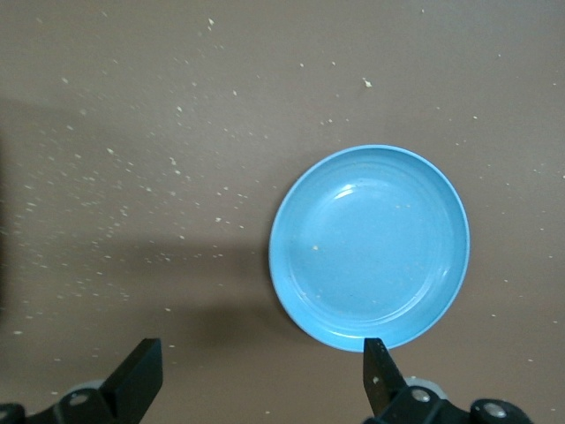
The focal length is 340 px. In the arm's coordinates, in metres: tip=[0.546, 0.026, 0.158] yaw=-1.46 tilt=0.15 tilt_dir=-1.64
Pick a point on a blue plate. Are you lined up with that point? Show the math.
Blue plate: at (369, 245)
Going straight down, the gripper lands at: (248, 261)
Error right in the picture ≈ 0.119 m
Error up in the picture ≈ 0.011 m
Picture right, in the arm's axes = (cos(yaw), sin(yaw)) = (cos(-1.46), sin(-1.46)) = (0.111, -0.994)
Picture up, in the arm's axes = (-sin(yaw), cos(yaw)) = (0.994, 0.111)
Move = error right · picture right + error up · picture up = 0.119 · (0.111, -0.994) + 0.011 · (0.994, 0.111) = (0.024, -0.117) m
Goal = tip + move = (0.546, 0.026) + (0.024, -0.117) = (0.570, -0.091) m
Distance to move = √(0.024² + (-0.117)²) = 0.119 m
Lined up (within 0.02 m)? 0.119 ≥ 0.02, so no
